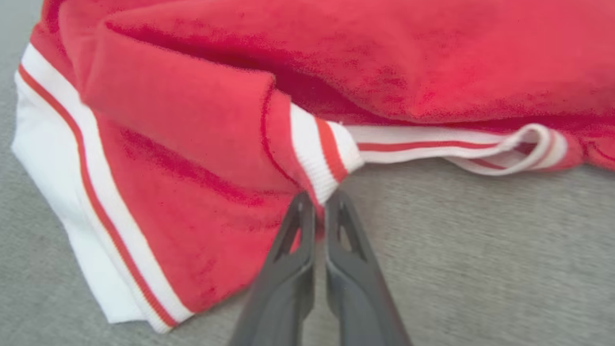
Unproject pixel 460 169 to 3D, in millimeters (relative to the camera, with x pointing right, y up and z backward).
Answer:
(55, 1, -134)

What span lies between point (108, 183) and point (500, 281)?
135 mm

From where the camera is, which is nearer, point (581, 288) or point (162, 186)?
point (581, 288)

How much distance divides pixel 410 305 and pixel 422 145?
5.6 cm

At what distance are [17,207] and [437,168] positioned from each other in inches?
7.31

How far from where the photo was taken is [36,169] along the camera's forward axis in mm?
165

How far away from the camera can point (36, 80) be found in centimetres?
17.9

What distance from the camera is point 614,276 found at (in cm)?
10.0

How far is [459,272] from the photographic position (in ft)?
0.366

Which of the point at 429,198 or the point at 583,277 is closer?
the point at 583,277

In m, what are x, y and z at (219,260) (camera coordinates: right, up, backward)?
(-0.029, -0.029, -0.129)

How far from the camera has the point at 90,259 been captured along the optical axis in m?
0.143

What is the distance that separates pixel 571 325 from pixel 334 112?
102 millimetres

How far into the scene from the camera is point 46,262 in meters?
0.158

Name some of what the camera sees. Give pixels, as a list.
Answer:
- striped cuff (322, 152)

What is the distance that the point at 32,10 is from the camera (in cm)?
36.0

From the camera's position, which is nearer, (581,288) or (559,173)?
(581,288)

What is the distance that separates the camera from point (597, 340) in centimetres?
9.2
